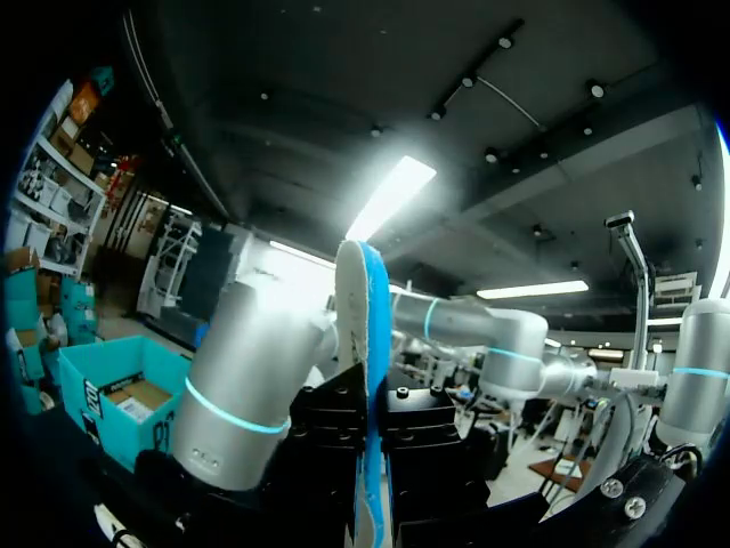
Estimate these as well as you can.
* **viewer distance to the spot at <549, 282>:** 3.19 meters
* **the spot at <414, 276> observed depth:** 4.93 meters
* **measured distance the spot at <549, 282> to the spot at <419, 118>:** 3.23 meters
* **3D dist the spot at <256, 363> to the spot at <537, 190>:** 2.38 meters
